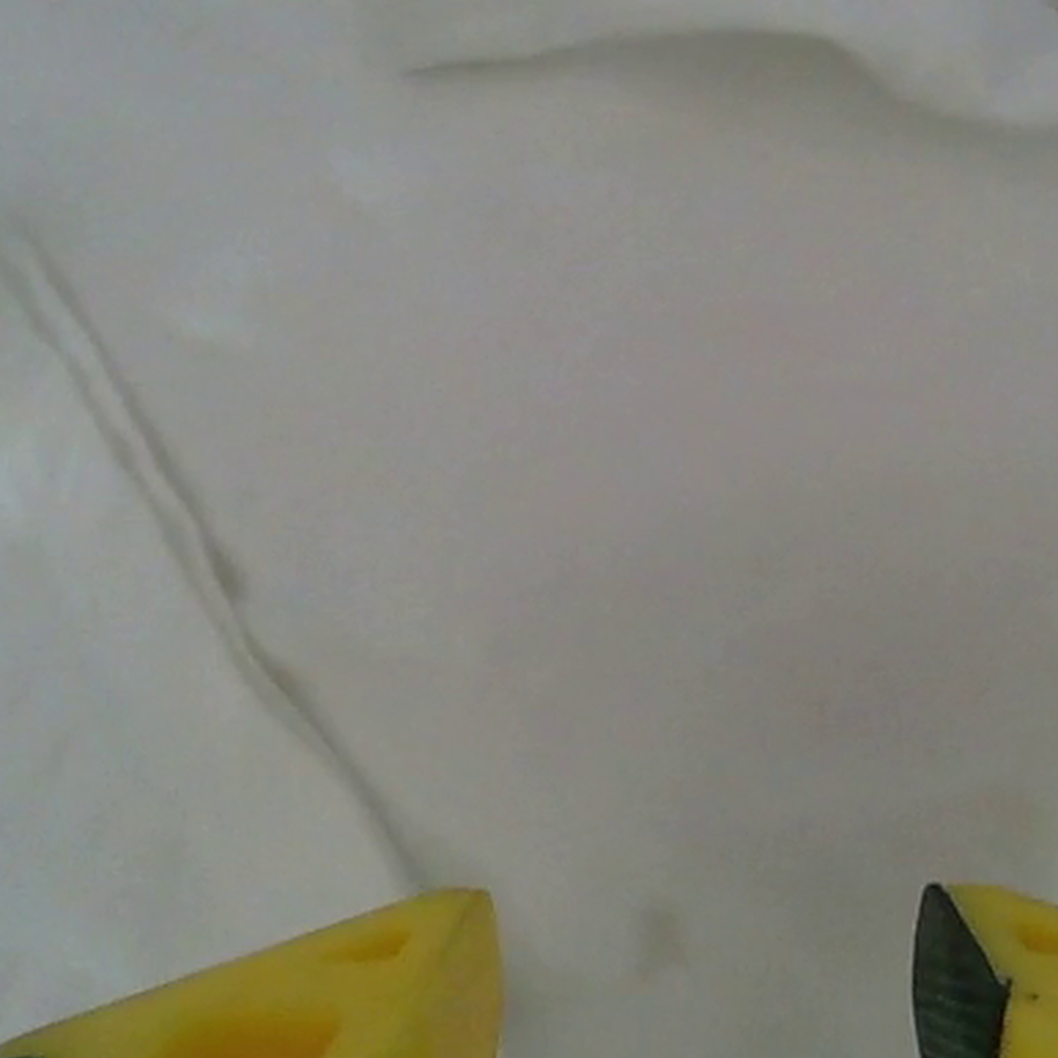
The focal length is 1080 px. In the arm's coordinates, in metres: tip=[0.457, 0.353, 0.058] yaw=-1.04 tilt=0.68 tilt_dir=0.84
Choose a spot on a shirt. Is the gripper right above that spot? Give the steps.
Shirt: at (760, 426)
Spot straight below the gripper: (786, 885)
Gap right in the picture ≈ -0.002 m
Gap up in the picture ≈ 0.057 m
Picture right, in the arm's axes = (cos(yaw), sin(yaw)) = (cos(-1.04), sin(-1.04)) = (0.506, -0.862)
Picture up, in the arm's axes = (-sin(yaw), cos(yaw)) = (0.862, 0.506)
Move = gap right * picture right + gap up * picture up = -0.002 * (0.506, -0.862) + 0.057 * (0.862, 0.506) = (0.048, 0.031) m
New position = tip + move = (0.457, 0.353) + (0.048, 0.031) = (0.505, 0.384) m
Distance to move = sqrt(0.048^2 + 0.031^2) = 0.057 m
Lined up (within 0.02 m)? 0.057 >= 0.02, so no
